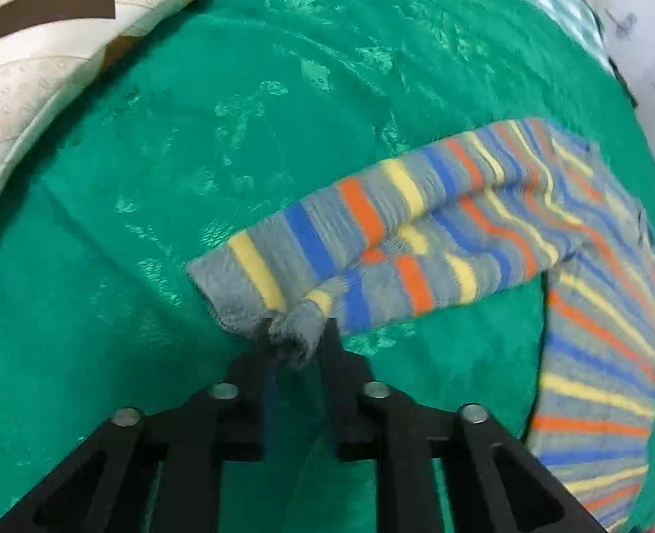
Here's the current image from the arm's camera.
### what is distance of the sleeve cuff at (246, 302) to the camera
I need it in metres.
About 0.122 metres

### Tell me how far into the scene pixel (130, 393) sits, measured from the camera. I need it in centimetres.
About 10.0 centimetres

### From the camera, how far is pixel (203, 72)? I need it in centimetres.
About 14.7 centimetres

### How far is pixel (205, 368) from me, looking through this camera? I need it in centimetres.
About 11.3 centimetres

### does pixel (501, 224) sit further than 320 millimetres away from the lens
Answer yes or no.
No

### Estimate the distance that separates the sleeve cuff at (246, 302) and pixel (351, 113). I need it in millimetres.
About 117 millimetres

